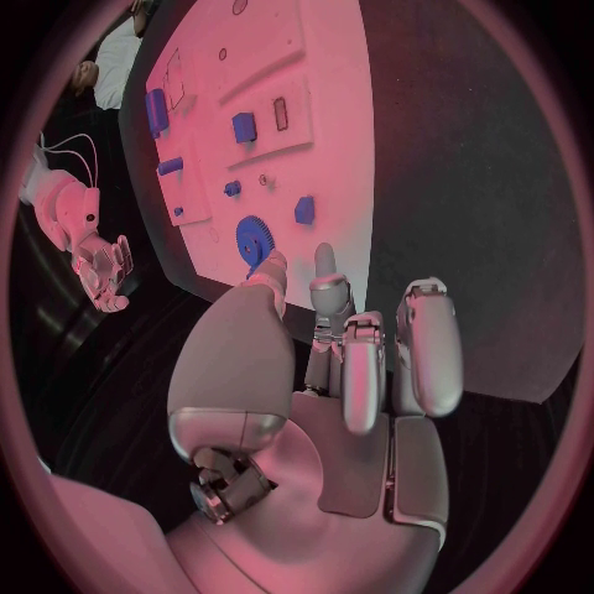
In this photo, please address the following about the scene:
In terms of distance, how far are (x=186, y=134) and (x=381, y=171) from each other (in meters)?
0.274

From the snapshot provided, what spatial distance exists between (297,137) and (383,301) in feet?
0.518

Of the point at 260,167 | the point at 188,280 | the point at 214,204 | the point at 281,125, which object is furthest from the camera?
the point at 188,280

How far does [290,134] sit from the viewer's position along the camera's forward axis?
123 mm

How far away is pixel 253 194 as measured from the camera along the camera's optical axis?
0.184 metres

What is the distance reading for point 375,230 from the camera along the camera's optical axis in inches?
5.58

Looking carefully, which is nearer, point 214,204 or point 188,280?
point 214,204

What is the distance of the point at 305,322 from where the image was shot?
0.262 meters

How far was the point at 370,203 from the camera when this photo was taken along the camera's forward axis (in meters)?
0.132

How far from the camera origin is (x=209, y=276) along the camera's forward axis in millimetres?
342

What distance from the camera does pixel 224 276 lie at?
30.7 cm

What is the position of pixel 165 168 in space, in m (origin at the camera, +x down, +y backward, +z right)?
(-0.150, -0.169, -0.197)

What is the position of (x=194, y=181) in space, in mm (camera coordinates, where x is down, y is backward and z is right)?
(-142, -203, -161)

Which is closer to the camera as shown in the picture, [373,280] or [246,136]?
[246,136]

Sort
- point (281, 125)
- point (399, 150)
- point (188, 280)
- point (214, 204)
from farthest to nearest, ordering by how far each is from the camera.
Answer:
point (188, 280), point (214, 204), point (281, 125), point (399, 150)

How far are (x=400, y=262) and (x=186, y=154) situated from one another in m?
0.308

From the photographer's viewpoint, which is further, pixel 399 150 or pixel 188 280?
pixel 188 280

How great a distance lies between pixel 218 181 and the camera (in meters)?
0.196

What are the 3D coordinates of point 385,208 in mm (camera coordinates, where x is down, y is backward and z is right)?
(-62, -128, 74)

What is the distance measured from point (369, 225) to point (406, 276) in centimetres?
5.6

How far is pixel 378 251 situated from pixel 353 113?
0.335 feet

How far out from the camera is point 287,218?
17.9cm

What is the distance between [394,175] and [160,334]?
111.2 centimetres
